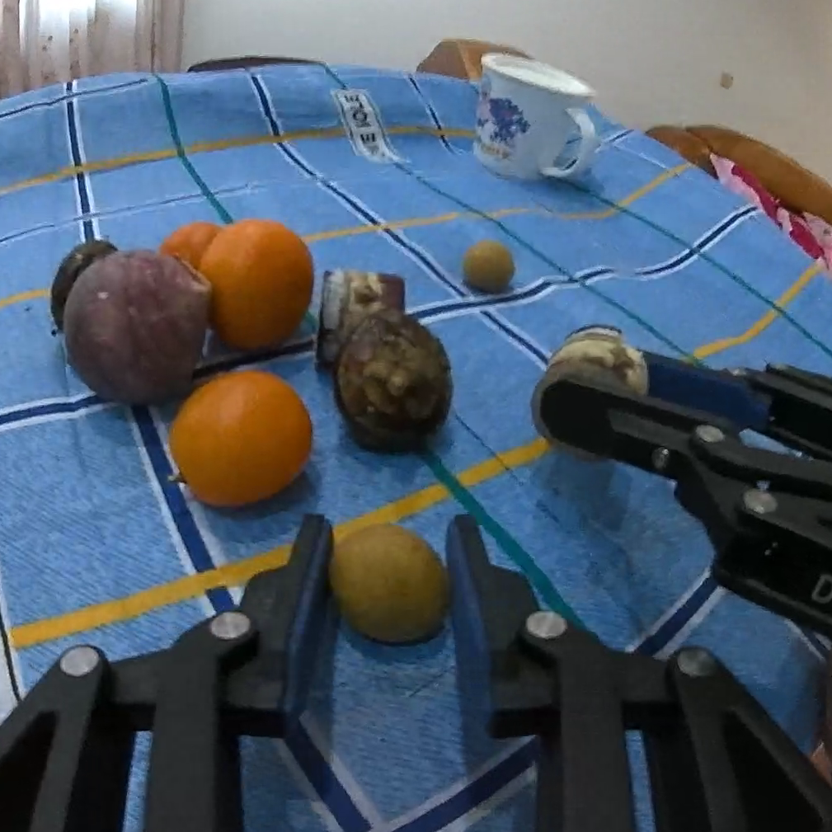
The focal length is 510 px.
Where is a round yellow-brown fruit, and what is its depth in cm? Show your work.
Pixel: (387, 581)
Opposite edges: (339, 606), (441, 564)
Span in the image = sqrt((441 - 339)**2 + (606 - 564)**2) = 110 px
Physical span ~ 2.4 cm
Distance = focal length * physical span / span in the image = 510 * 2.4 / 110 = 11.1 cm
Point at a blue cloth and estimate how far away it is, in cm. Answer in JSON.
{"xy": [387, 805], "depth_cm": 8.3}
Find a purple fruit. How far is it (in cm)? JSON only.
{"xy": [135, 313], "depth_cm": 13.1}
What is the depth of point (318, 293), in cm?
21.5
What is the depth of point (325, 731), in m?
0.094
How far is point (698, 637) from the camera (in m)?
0.122
